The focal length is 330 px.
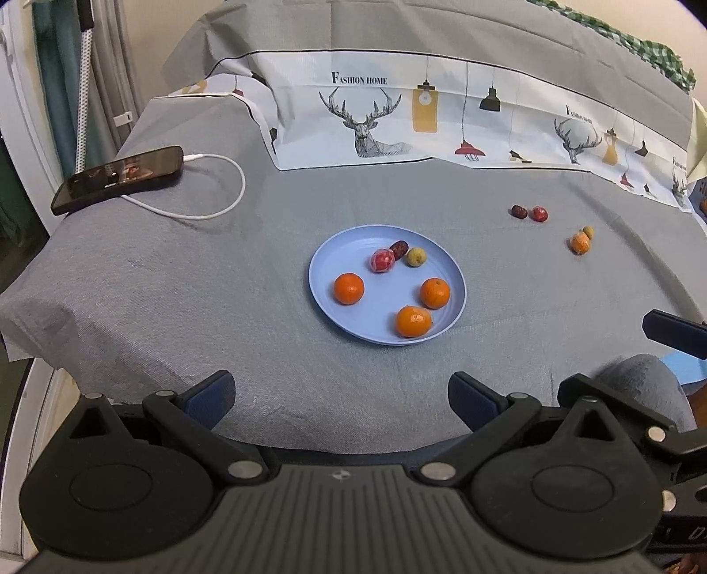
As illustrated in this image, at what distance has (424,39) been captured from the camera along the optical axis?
0.554 meters

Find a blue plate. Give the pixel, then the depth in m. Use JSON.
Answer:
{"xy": [327, 274], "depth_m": 0.417}

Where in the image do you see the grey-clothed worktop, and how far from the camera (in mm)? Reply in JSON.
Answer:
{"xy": [177, 287], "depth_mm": 258}

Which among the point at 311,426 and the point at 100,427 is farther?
the point at 311,426

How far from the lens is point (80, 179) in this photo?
0.894ft

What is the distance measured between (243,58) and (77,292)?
625 mm

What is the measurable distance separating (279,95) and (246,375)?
0.592 meters

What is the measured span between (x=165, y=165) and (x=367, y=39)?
1.822ft

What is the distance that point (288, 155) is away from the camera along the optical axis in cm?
62.3

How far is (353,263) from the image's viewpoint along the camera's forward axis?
437mm

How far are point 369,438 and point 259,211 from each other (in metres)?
0.338

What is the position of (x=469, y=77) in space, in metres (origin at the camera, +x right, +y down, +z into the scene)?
(0.290, -0.506, 0.601)

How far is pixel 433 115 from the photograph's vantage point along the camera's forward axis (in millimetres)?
672

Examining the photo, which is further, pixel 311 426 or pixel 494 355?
pixel 494 355

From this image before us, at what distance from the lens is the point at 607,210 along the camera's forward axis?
1.867ft

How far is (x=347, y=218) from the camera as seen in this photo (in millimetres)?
512

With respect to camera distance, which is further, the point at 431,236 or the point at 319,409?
the point at 431,236

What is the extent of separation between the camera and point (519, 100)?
2.041 ft

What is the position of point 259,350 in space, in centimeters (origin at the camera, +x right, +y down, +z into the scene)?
(-8.0, 5.2, 29.7)
